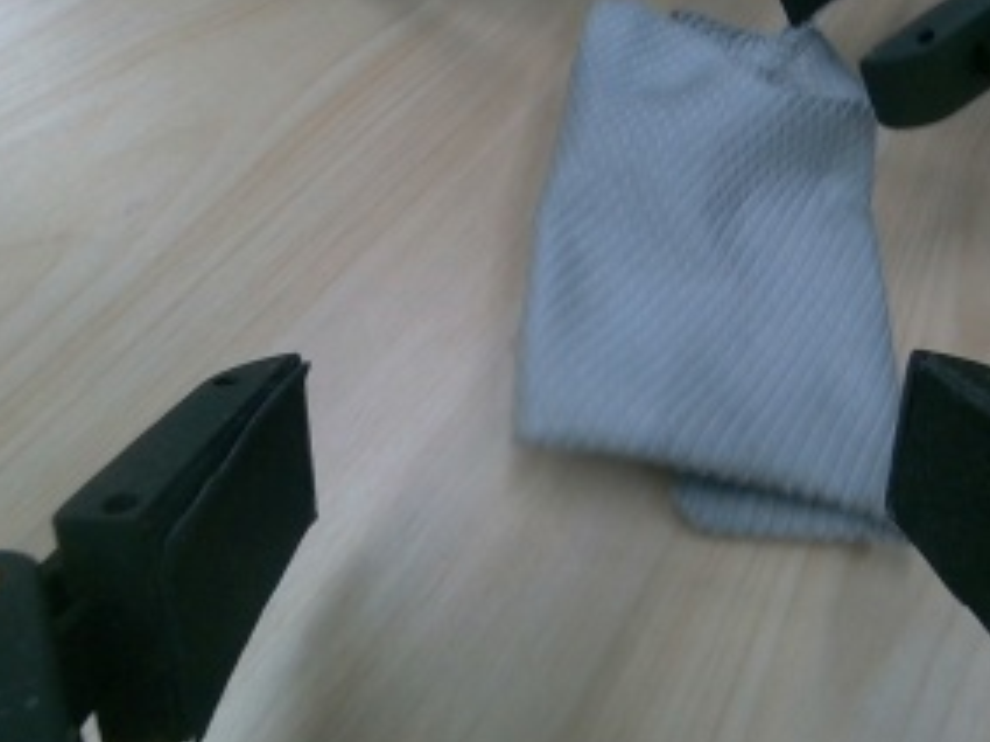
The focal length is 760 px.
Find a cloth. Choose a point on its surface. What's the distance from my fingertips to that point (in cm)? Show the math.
Where the fingertips would meet: pixel (593, 397), depth ≈ 11.4 cm
Cloth: pixel (704, 348), depth ≈ 13.5 cm
Ahead = object depth - fingertip depth = 13.5 - 11.4 = 2.1 cm
Right of the fingertips ≈ 2.2 cm
Down from the fingertips ≈ -0.7 cm
Distance = sqrt(ahead^2 + right^2 + down^2) = sqrt(2.1^2 + 2.2^2 + (-0.7)^2) = 3.1 cm
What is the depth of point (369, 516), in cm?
13.3
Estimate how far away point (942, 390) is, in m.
0.077
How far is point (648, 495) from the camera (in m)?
0.142
